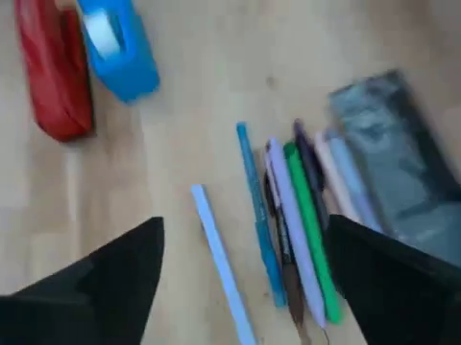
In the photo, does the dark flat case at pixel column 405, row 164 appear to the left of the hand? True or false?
false

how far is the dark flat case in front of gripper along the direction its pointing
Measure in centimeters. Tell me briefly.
11.7 cm ahead.

